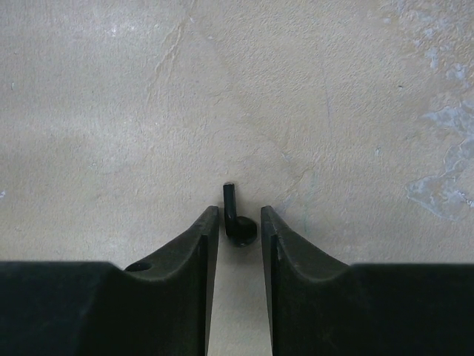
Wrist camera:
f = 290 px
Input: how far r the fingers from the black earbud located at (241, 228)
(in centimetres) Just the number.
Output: 0.8
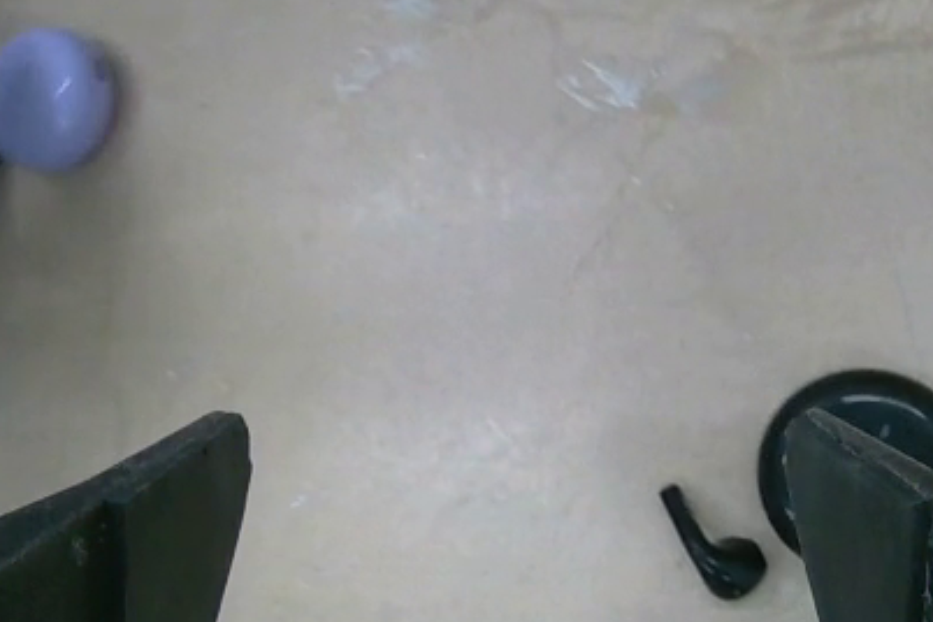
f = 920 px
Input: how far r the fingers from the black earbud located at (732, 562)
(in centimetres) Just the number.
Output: 9.7
